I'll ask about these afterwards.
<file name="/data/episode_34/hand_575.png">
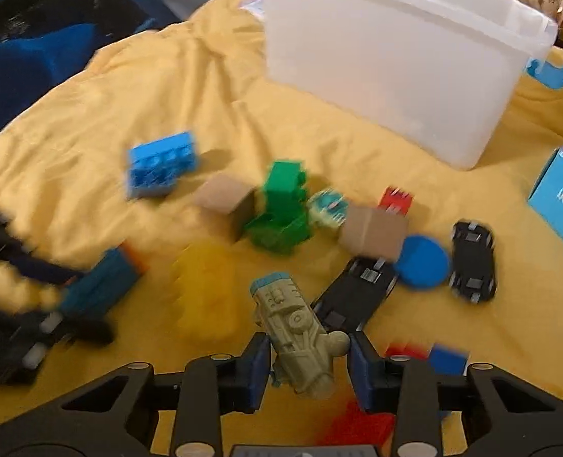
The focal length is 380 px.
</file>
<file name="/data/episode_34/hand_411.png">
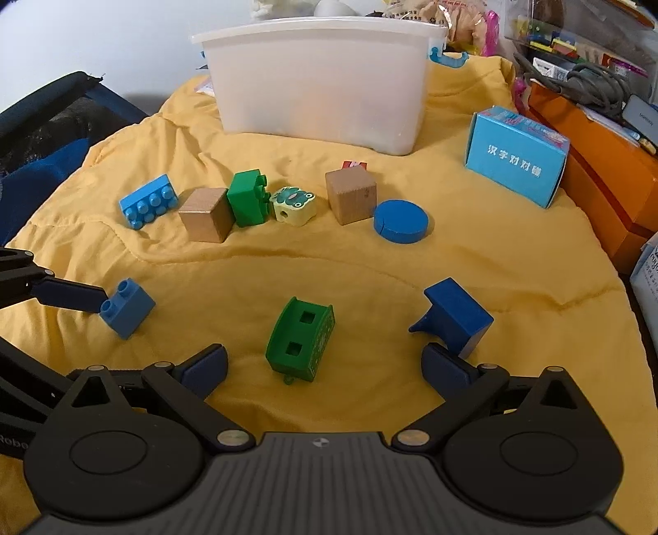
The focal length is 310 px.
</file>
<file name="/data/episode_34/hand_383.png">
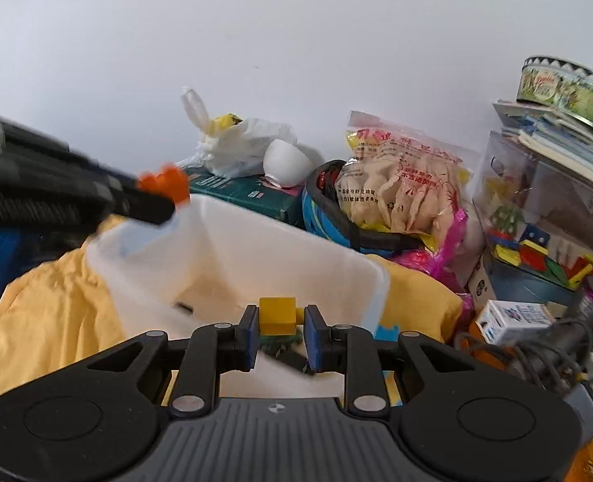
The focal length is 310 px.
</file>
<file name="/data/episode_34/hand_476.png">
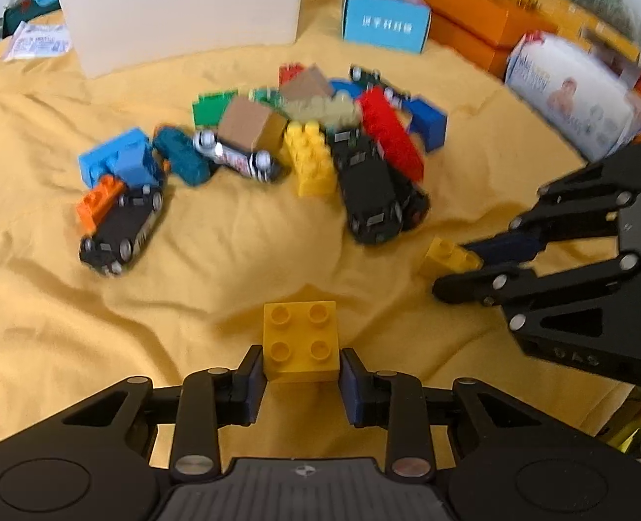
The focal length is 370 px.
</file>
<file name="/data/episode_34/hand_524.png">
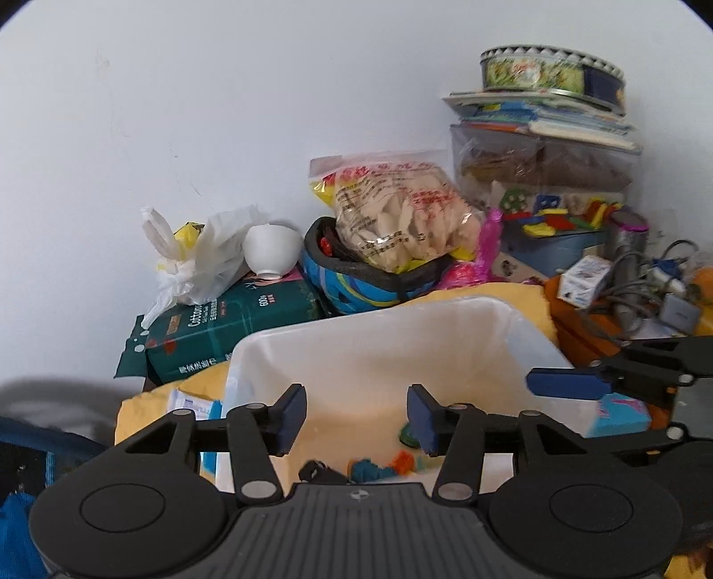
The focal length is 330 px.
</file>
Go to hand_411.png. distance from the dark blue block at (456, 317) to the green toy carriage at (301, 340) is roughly 2.8 in
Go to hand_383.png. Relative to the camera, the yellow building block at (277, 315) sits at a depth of 5.4 in.
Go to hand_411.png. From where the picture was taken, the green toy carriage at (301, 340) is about 5.5 in away.
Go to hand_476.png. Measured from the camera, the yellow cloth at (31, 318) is 5.8 in away.
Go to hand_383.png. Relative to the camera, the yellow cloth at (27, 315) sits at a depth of 11.1 in.
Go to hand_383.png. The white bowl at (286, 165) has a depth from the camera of 21.6 in.
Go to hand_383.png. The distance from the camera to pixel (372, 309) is 10.0 in.
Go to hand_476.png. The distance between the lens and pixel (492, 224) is 8.7 in.
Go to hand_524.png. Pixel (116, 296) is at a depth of 20.3 in.
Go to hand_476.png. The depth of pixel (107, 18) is 9.8 in.
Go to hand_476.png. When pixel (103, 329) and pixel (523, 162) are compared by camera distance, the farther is pixel (523, 162).
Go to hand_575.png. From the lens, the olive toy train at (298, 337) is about 5.4 in away.
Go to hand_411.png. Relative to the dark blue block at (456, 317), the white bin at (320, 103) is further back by 5.9 in.
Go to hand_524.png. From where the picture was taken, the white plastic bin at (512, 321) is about 11.6 in away.
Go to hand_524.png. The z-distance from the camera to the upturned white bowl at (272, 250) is 18.5 in.
